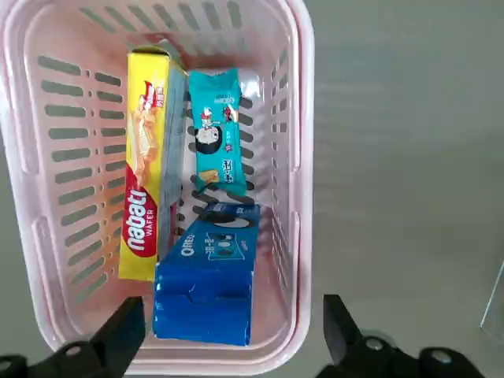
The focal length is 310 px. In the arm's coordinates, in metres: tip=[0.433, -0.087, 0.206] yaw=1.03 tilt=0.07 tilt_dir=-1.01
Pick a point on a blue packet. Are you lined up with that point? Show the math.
Blue packet: at (205, 275)
Spot straight below the gripper: (241, 265)
Offset right in the image: about -0.021 m
Offset up in the image: about -0.002 m
Image right, in the arm's axes = (cos(yaw), sin(yaw)) = (cos(1.03), sin(1.03)) = (0.515, 0.857)
Image up, in the arm's axes = (-sin(yaw), cos(yaw)) = (-0.857, 0.515)
Move = offset right * image right + offset up * image up = -0.021 * (0.515, 0.857) + (-0.002) * (-0.857, 0.515) = (-0.009, -0.019) m
Target = tip + move = (0.433, -0.087) + (-0.009, -0.019) = (0.424, -0.106) m
Length of the move = sqrt((-0.009)^2 + (-0.019)^2) = 0.021 m
Lined up (within 0.02 m)? 0.021 >= 0.02, so no
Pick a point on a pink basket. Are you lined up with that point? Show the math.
Pink basket: at (67, 46)
Spot straight below the gripper: (241, 265)
Offset right in the image: about -0.135 m
Offset up in the image: about 0.149 m
Image right, in the arm's axes = (cos(yaw), sin(yaw)) = (cos(1.03), sin(1.03)) = (0.515, 0.857)
Image up, in the arm's axes = (-sin(yaw), cos(yaw)) = (-0.857, 0.515)
Move = offset right * image right + offset up * image up = -0.135 * (0.515, 0.857) + 0.149 * (-0.857, 0.515) = (-0.197, -0.039) m
Target = tip + move = (0.433, -0.087) + (-0.197, -0.039) = (0.236, -0.126) m
Length of the move = sqrt((-0.197)^2 + (-0.039)^2) = 0.201 m
Lined up (within 0.02 m)? 0.201 >= 0.02, so no
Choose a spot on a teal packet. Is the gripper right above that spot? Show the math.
Teal packet: at (214, 94)
Spot straight below the gripper: (241, 265)
Offset right in the image: about -0.035 m
Offset up in the image: about 0.122 m
Image right, in the arm's axes = (cos(yaw), sin(yaw)) = (cos(1.03), sin(1.03)) = (0.515, 0.857)
Image up, in the arm's axes = (-sin(yaw), cos(yaw)) = (-0.857, 0.515)
Move = offset right * image right + offset up * image up = -0.035 * (0.515, 0.857) + 0.122 * (-0.857, 0.515) = (-0.123, 0.033) m
Target = tip + move = (0.433, -0.087) + (-0.123, 0.033) = (0.310, -0.054) m
Length of the move = sqrt((-0.123)^2 + 0.033^2) = 0.127 m
Lined up (within 0.02 m)? 0.127 >= 0.02, so no
